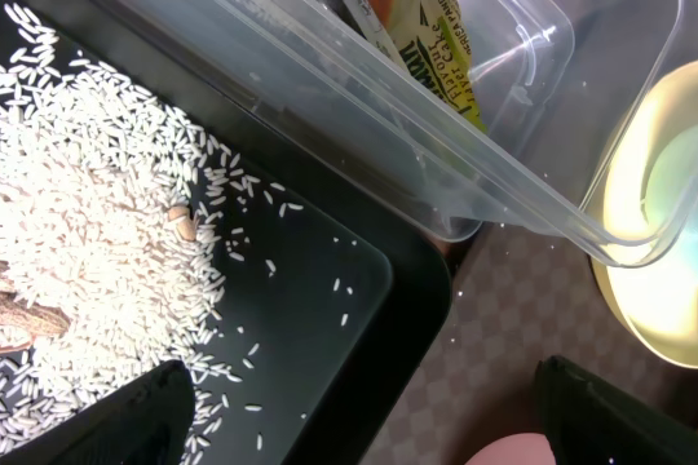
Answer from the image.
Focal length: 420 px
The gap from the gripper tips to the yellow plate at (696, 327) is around 27.9 cm.
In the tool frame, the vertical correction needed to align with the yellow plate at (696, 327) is 10.0 cm down.
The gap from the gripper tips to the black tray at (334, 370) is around 11.3 cm.
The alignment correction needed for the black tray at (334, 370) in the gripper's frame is 1.3 cm left and 7.6 cm down.
